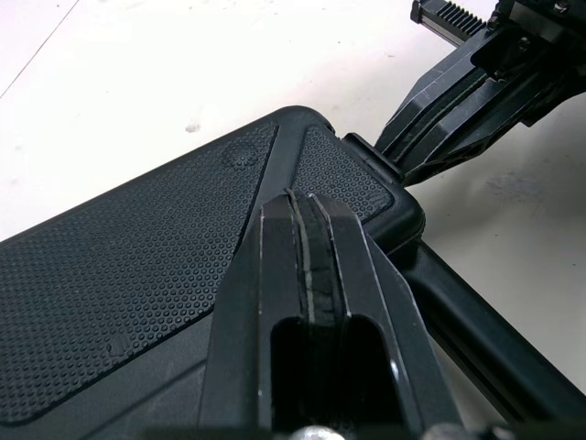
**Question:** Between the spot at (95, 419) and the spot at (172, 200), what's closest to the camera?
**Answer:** spot at (95, 419)

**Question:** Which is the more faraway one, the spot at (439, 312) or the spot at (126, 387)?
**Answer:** spot at (439, 312)

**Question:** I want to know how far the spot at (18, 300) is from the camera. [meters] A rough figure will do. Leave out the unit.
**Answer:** 0.10

